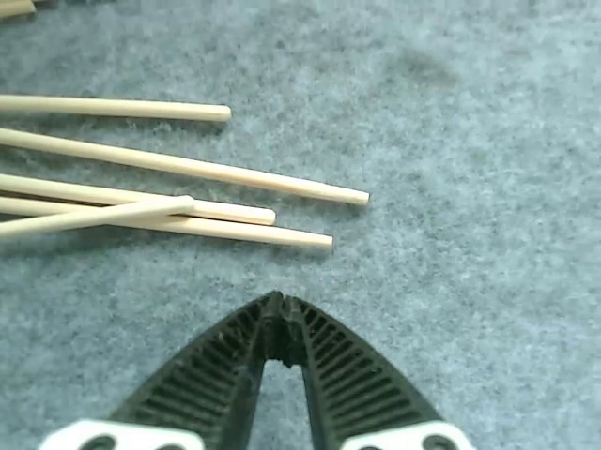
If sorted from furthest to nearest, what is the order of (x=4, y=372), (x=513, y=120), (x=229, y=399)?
(x=513, y=120), (x=4, y=372), (x=229, y=399)

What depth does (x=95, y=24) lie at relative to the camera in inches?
6.66

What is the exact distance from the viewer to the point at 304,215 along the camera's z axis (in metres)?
0.153

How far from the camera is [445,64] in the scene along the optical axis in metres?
0.167

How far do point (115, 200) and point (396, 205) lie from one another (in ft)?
0.325

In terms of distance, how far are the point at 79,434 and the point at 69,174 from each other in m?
0.111

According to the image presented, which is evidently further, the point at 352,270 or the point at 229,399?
the point at 352,270

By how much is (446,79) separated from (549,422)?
0.415 ft

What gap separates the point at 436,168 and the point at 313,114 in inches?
1.98

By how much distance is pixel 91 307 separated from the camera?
0.474 ft

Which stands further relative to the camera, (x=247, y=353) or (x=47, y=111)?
(x=47, y=111)

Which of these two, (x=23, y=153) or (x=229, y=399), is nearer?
(x=229, y=399)

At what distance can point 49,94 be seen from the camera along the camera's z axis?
0.531ft

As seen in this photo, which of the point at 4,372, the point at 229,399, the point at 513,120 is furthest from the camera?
the point at 513,120

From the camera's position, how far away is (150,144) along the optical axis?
157 millimetres

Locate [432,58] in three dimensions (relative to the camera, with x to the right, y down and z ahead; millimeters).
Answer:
(48, -66, 167)

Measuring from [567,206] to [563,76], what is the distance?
2.10 inches

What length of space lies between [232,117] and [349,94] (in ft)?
0.151

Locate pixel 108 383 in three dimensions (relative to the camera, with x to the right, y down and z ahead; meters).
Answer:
(-0.066, 0.052, 0.139)

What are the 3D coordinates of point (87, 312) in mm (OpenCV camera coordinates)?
(-76, 30, 144)

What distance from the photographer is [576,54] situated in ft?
0.552

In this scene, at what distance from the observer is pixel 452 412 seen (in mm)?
138

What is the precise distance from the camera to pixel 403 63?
167 mm
